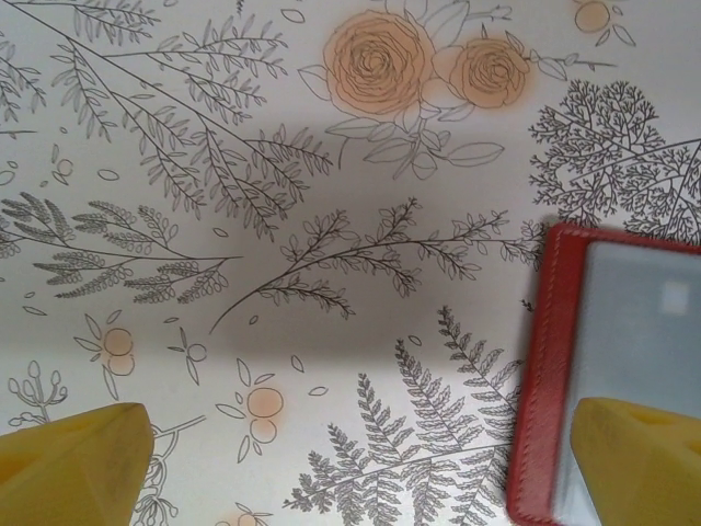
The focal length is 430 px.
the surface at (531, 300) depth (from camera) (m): 0.152
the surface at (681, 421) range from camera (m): 0.077
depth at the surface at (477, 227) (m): 0.153
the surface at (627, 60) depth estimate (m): 0.154
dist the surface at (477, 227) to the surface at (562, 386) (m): 0.063
